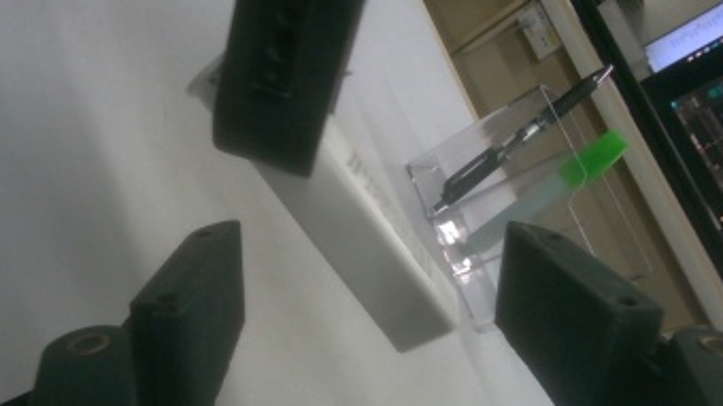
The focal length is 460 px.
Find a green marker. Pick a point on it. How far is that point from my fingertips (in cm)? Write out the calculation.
Where the fingertips would meet: at (365, 248), depth ≈ 11.2 cm
Green marker: at (583, 166), depth ≈ 28.6 cm
Ahead = object depth - fingertip depth = 28.6 - 11.2 = 17.4 cm
Right of the fingertips ≈ 14.9 cm
Down from the fingertips ≈ -4.0 cm
Total distance = √(ahead² + right² + down²) = √(17.4² + 14.9² + (-4.0)²) = 23.3 cm
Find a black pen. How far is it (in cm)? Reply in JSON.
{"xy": [488, 162], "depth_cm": 29.3}
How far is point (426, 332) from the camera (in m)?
0.122
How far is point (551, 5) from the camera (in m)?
1.274
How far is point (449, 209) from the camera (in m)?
0.313
